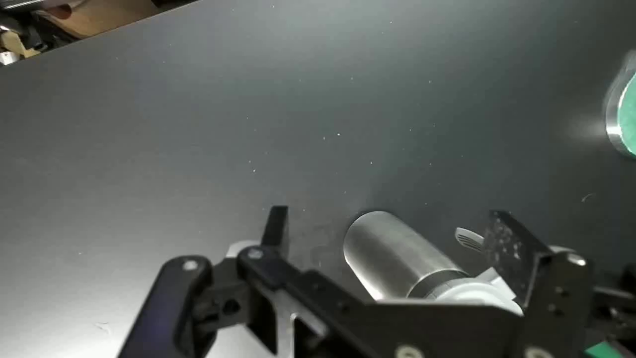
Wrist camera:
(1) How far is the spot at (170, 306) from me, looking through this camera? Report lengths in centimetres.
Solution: 9.0
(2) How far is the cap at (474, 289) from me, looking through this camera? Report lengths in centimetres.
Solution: 27.9
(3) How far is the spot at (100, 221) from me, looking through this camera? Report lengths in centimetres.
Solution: 45.3
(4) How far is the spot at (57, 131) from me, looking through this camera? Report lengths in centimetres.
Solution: 43.0
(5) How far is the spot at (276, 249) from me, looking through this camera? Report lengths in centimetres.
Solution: 12.5
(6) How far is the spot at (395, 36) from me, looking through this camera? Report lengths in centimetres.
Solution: 48.1
